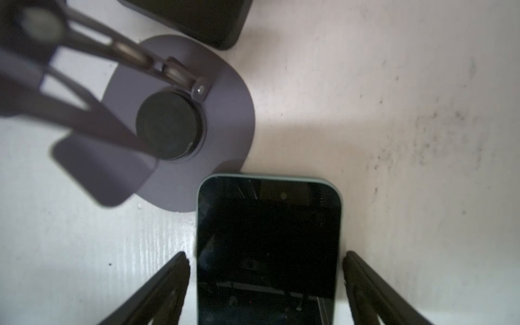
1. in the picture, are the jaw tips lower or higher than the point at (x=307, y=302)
higher
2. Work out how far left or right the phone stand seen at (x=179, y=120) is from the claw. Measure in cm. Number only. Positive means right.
-4.5
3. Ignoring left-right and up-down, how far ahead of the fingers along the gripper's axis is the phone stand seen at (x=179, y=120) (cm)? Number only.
3.0
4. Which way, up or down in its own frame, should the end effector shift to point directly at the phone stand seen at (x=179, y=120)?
up
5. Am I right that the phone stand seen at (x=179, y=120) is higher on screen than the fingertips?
yes
